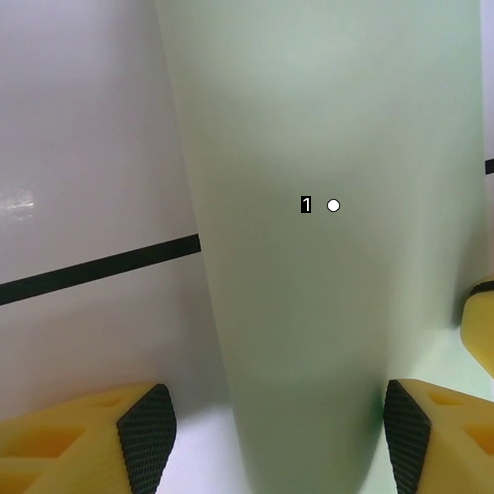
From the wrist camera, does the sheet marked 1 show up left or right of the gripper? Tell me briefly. Looks like right.
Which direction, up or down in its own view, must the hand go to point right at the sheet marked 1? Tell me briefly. Up, in its own frame.
